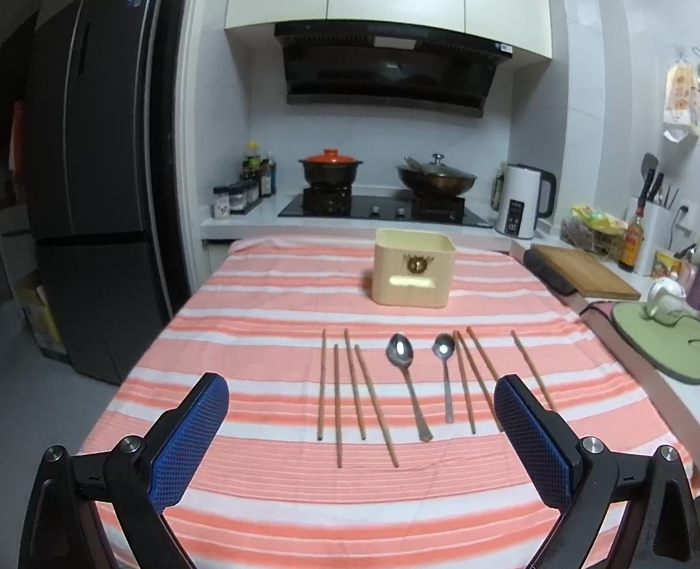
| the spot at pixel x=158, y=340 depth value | 49.6 centimeters. |
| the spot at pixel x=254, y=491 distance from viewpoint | 27.4 centimeters. |
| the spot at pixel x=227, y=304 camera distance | 62.0 centimeters. |
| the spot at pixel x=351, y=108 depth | 130.7 centimeters. |
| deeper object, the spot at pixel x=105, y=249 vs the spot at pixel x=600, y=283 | The spot at pixel x=105, y=249. |
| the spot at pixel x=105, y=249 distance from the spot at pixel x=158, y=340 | 74.9 centimeters. |
